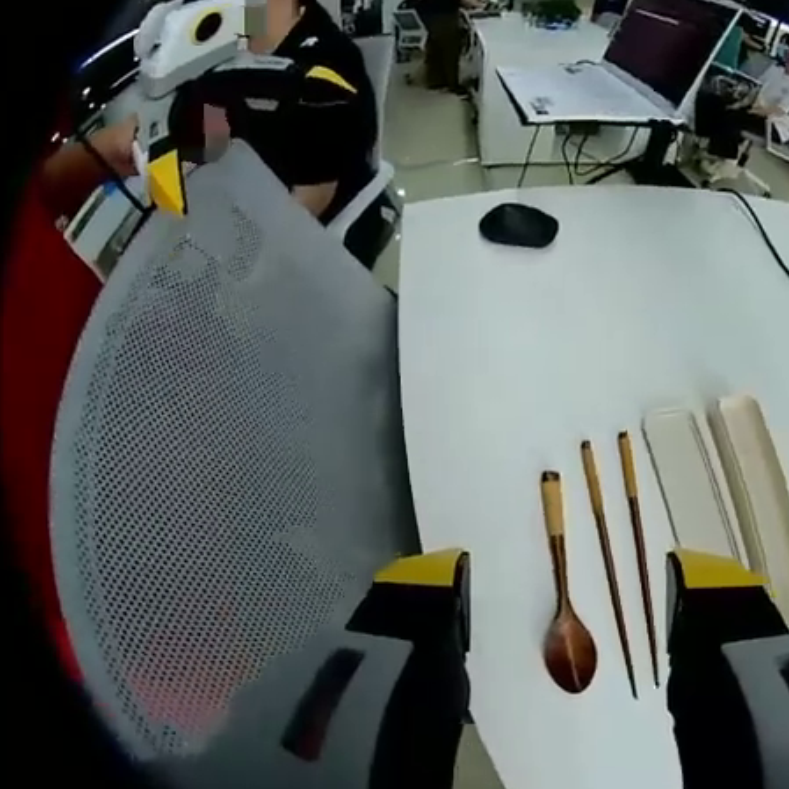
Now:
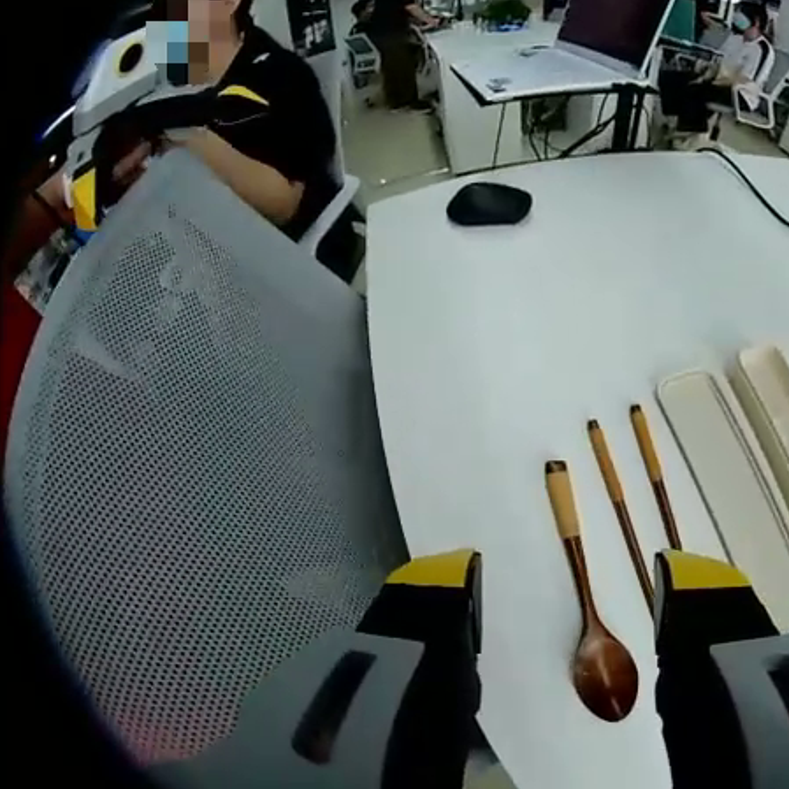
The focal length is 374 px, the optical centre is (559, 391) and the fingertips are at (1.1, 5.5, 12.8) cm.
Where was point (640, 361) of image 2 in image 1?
[631, 393]
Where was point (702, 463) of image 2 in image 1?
[673, 489]
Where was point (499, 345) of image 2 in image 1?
[513, 363]
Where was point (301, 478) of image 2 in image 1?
[325, 459]
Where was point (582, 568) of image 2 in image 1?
[562, 562]
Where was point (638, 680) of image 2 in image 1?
[597, 659]
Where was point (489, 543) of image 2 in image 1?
[482, 535]
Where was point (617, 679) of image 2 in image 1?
[579, 656]
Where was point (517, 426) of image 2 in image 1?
[521, 437]
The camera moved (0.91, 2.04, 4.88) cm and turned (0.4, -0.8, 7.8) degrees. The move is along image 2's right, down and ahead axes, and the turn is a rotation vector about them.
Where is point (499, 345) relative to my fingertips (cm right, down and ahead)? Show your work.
Match in image 1: (513, 363)
Lens distortion: small
Without the rotation = (513, 363) rotated by (-0.4, 0.8, -7.8) degrees = (515, 372)
Shift in y = 372 - 345 = 27 px
Pixels from centre = 372 - 391 = -19 px
Depth = (focal length * move down - pixels from centre * move ahead) / shift = (374 * 2.04 - (-19) * 4.88) / 27 = (762.96 - (-92.72)) / 27 = 855.68 / 27 = 31.7 cm
Right of the camera = (x - centre x) * depth / focal length = (499 - 559) * 31.7 / 374 = -5.1 cm
Down from the camera = (y - centre y) * depth / focal length = (345 - 391) * 31.7 / 374 = -3.9 cm
From the fingertips = (right, down, depth) - fingertips = (-5.1, -3.9, 31.7) - (1.1, 5.5, 12.8) = (-6.2, -9.4, 18.9) cm
If I closed now, would that point be between the fingertips? no
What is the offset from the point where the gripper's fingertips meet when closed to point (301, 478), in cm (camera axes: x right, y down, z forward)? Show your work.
Match in image 1: (325, 459)
Lens distortion: too large to triangulate
Depth ≈ 21.1 cm
Right of the camera ≈ -18.1 cm
Down from the camera ≈ 6.1 cm
From the fingertips = (right, down, depth) - fingertips = (-18.1, 6.1, 21.1) - (1.1, 5.5, 12.8) = (-19.2, 0.6, 8.3) cm
If I closed now, would that point be between the fingertips? no
